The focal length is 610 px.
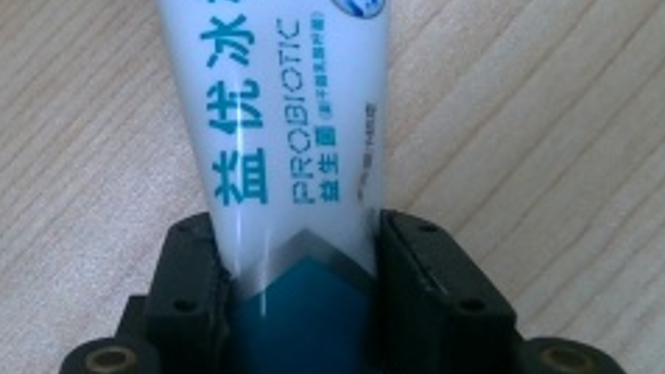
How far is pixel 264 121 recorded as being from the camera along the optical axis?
8.3 cm

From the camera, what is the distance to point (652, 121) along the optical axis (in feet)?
0.387

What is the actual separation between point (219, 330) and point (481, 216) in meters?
0.058

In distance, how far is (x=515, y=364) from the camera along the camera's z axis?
0.234 ft

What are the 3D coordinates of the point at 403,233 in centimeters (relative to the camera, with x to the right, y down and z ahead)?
(1.0, 0.7, 8.7)

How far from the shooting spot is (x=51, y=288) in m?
0.107

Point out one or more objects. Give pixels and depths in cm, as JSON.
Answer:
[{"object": "tube", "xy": [289, 104], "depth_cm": 8.4}]

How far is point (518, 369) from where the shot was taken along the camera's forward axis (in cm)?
7.0

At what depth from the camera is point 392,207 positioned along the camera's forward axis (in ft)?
0.373

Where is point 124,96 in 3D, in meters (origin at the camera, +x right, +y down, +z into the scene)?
(-0.039, -0.017, 0.110)

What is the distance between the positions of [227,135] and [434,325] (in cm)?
3.6

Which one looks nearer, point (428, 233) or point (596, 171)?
point (428, 233)

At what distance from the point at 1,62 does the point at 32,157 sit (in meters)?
0.019

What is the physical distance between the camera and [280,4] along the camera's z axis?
84mm

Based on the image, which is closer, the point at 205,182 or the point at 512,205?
the point at 205,182

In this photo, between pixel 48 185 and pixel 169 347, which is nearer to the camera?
pixel 169 347

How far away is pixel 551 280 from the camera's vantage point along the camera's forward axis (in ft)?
0.379

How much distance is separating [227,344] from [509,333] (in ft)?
0.114
